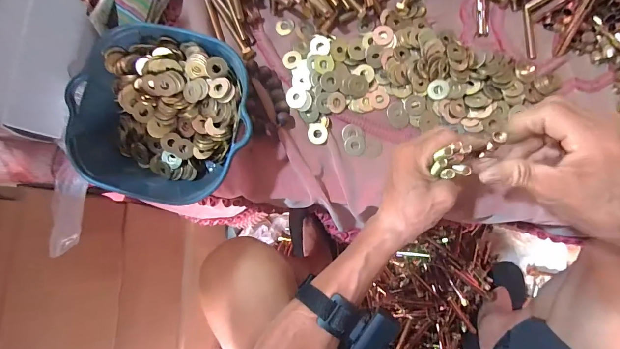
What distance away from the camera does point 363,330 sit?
345 millimetres

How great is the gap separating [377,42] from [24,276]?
471mm

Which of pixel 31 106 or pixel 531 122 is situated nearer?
pixel 531 122

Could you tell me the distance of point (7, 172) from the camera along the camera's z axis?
0.418 m

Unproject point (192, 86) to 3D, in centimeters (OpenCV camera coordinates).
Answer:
(-13.3, -10.0, 37.1)

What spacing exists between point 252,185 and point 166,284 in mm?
321

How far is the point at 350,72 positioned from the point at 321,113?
63mm

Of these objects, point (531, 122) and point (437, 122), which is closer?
point (531, 122)

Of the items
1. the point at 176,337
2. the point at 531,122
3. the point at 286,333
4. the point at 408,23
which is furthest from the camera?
the point at 176,337

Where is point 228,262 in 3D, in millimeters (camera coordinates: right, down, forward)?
(-94, 101, 376)

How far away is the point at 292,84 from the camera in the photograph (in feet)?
1.345

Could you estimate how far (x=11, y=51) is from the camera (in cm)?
33.0

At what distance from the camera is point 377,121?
1.323ft

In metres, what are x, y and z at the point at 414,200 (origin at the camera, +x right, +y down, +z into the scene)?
(0.105, 0.026, 0.329)

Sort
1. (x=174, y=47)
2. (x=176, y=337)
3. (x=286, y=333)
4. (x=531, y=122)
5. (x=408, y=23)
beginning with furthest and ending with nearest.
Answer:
1. (x=176, y=337)
2. (x=408, y=23)
3. (x=174, y=47)
4. (x=286, y=333)
5. (x=531, y=122)

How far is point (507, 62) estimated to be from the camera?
402mm

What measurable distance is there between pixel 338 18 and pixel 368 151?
17.5 centimetres

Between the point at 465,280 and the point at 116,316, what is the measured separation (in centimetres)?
62.7

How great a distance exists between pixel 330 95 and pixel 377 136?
0.076m

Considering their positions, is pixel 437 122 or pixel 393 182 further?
pixel 437 122

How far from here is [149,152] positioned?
1.322 feet

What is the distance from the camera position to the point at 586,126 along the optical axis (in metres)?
0.247

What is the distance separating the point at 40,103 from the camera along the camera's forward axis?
0.372 m
